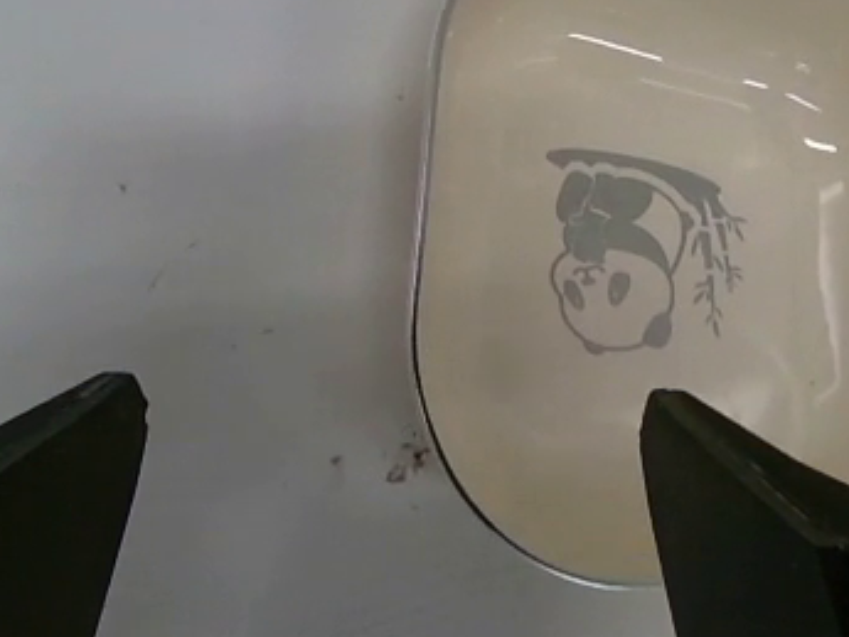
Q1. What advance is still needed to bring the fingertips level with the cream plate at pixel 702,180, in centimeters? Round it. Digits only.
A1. 10

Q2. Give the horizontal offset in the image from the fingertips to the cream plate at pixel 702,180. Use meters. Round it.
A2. right: 0.08

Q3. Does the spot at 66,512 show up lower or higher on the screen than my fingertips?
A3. lower

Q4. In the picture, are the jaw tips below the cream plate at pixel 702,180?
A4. yes

